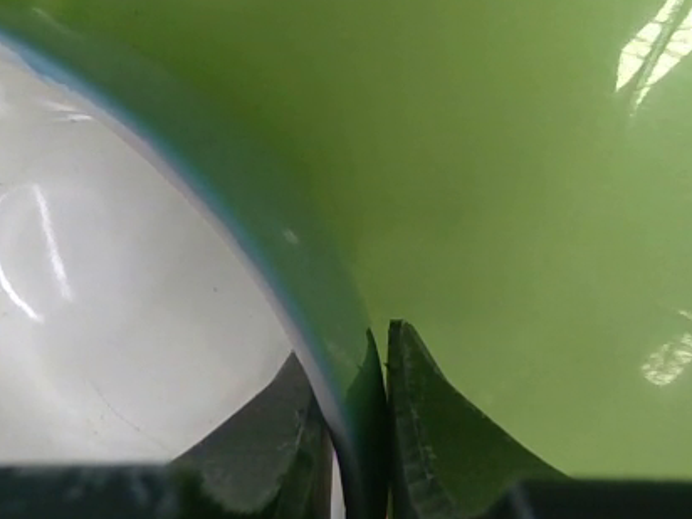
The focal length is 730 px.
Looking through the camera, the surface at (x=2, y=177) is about 16.4 cm away.
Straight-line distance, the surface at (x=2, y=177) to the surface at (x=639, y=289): 14.9 cm.
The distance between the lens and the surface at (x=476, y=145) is 16.5 cm.
